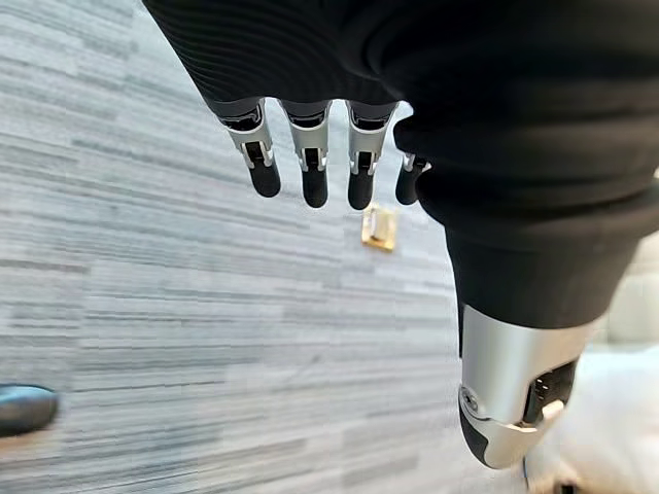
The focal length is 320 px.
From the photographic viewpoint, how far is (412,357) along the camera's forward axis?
2.627ft

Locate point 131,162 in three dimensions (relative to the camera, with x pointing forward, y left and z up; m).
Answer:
(0.541, 0.345, 0.173)

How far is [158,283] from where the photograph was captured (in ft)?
1.743

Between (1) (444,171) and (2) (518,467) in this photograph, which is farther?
(2) (518,467)

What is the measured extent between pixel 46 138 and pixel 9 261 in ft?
0.641

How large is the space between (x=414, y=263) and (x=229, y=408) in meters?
0.557

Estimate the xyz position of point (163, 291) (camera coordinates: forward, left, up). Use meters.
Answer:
(0.534, 0.288, -0.045)

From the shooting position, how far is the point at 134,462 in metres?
0.477

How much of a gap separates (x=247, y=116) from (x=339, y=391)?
645 millimetres

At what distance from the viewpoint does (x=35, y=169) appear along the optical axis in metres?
0.473

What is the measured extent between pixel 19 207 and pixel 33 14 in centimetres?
32.7

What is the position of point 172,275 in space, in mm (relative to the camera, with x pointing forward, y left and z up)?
(545, 278, -18)

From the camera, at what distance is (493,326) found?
6.6 cm

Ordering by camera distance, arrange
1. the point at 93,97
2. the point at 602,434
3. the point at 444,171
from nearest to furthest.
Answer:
the point at 444,171, the point at 93,97, the point at 602,434

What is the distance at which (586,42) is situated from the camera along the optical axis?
40mm

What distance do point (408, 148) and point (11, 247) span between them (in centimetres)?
60.1

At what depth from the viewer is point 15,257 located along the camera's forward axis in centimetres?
44.4

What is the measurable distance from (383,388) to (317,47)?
75.7cm

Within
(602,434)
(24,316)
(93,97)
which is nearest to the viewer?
(24,316)

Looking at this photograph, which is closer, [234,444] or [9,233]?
[9,233]

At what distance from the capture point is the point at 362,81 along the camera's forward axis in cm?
7.9

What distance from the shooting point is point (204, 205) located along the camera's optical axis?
0.592 meters
